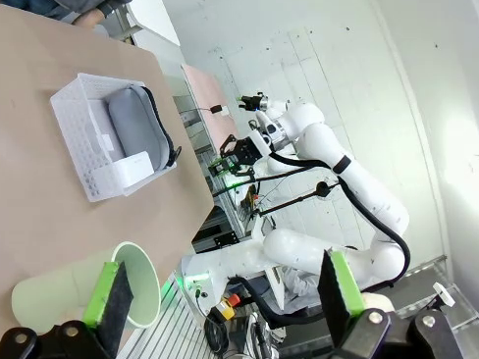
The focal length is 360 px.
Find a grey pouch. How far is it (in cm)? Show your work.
Position in the image: (133, 110)
Endpoints: (121, 90), (161, 169)
Size in pixels = √((161 - 121)² + (169 - 90)²) = 89 px
Actual size ≈ 18.7 cm
Depth = focal length × actual size / size in pixels = 360 × 18.7 / 89 = 75.6 cm
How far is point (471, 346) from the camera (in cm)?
211.0
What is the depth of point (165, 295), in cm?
96.6
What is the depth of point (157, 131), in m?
0.73
